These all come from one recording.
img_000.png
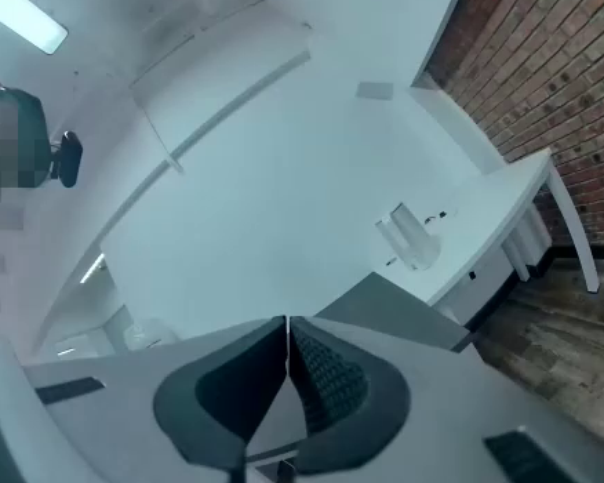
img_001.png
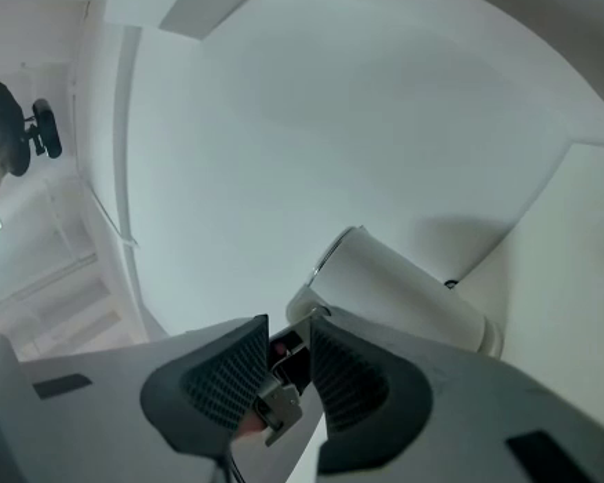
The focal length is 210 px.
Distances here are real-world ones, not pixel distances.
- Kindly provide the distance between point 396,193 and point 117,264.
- 82.1in
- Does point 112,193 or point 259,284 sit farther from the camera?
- point 112,193
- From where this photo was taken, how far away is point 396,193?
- 13.6in
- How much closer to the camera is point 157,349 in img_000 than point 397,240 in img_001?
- 12.4in
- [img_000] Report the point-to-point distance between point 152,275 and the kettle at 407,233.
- 54.9in
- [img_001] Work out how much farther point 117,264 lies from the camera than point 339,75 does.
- 45.2in
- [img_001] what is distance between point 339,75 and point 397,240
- 12.6in
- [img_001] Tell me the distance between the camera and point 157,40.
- 15.9in
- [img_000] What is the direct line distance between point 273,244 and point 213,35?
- 65.2in
